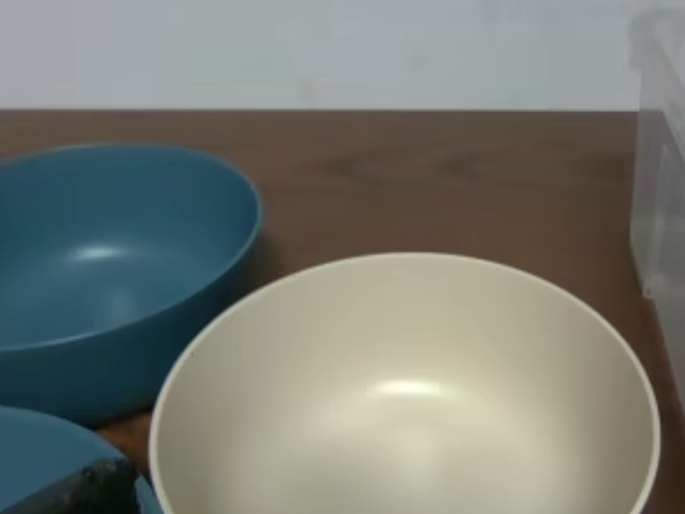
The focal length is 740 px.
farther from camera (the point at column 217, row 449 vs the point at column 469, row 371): the point at column 469, row 371
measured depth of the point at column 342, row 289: 32 centimetres
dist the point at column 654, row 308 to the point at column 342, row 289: 17 centimetres
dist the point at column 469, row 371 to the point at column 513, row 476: 5 centimetres
